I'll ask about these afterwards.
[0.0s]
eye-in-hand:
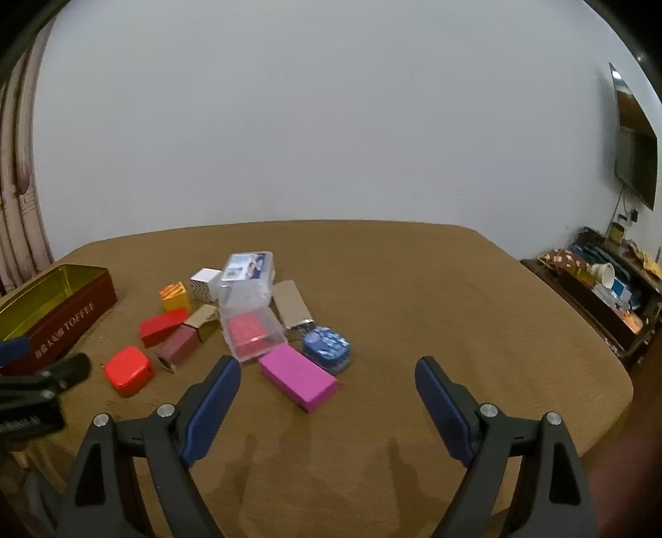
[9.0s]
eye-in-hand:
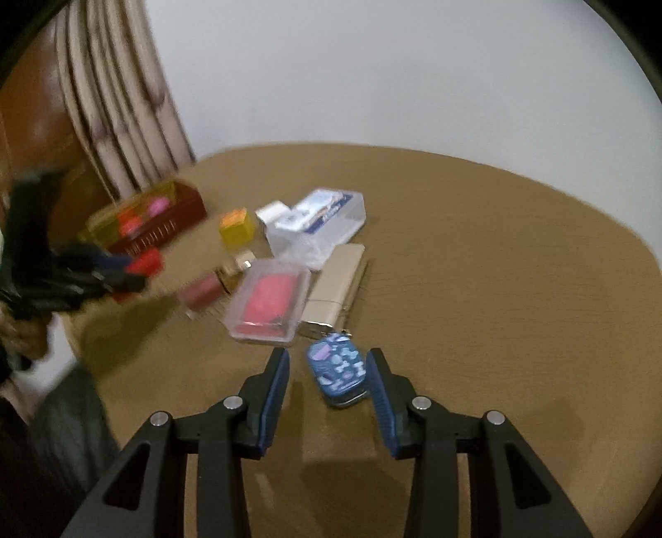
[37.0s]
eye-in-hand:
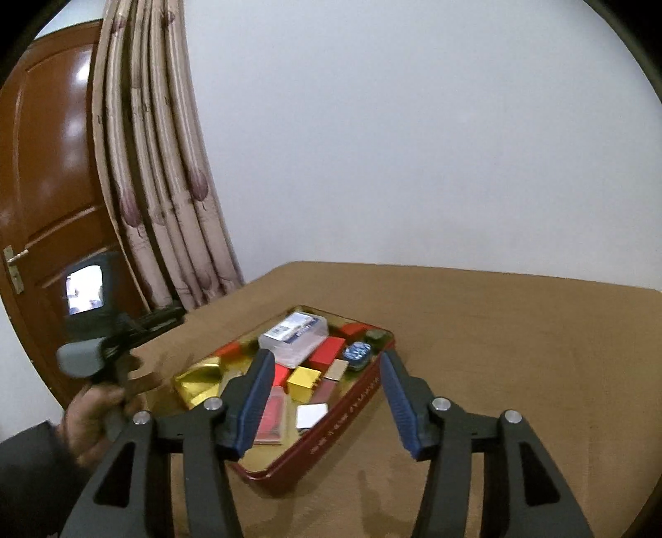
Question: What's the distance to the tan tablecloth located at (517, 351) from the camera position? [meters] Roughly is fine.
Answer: 0.27 metres

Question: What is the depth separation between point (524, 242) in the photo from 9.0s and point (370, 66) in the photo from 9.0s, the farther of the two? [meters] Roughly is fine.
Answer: 0.14 metres

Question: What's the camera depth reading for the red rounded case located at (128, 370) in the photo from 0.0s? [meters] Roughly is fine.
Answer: 0.17 metres

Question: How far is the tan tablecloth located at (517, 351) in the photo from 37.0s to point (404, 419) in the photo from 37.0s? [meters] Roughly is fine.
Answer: 0.31 metres

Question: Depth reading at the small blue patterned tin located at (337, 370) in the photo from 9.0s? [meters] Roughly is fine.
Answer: 0.14 metres

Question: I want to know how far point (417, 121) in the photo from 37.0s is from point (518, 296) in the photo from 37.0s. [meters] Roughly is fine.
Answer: 0.40 metres

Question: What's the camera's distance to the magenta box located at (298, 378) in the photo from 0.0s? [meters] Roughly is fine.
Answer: 0.18 metres

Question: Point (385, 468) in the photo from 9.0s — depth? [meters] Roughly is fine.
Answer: 0.11 metres

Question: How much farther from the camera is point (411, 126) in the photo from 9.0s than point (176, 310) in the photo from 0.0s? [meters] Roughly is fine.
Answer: 0.15 metres

